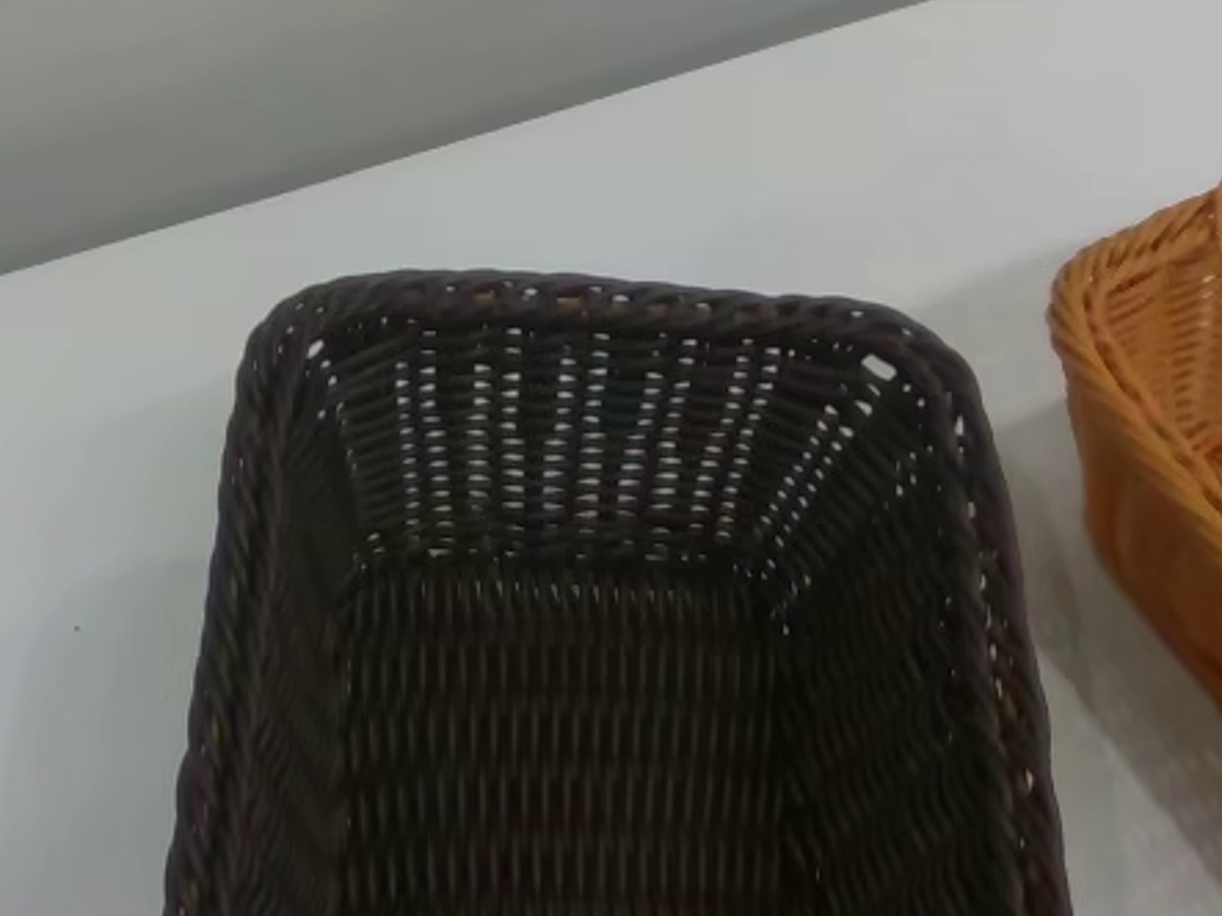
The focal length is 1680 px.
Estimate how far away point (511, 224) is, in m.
0.644
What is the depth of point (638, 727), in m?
0.520
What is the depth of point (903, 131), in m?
0.676
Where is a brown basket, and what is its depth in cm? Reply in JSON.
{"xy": [619, 644], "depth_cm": 53.5}
